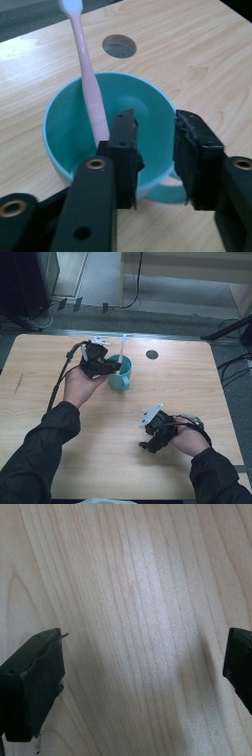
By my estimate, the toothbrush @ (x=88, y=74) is 0.15 m from the camera.
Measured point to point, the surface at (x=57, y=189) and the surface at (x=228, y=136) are 0.21 m apart.
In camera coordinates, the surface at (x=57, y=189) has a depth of 0.22 m.
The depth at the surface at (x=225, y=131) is 0.28 m.
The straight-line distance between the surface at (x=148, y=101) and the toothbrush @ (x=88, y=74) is 0.05 m.
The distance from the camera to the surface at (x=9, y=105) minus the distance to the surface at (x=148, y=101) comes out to 0.08 m.
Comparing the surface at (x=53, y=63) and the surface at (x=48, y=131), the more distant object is the surface at (x=53, y=63).
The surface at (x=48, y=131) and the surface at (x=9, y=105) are 0.14 m apart.
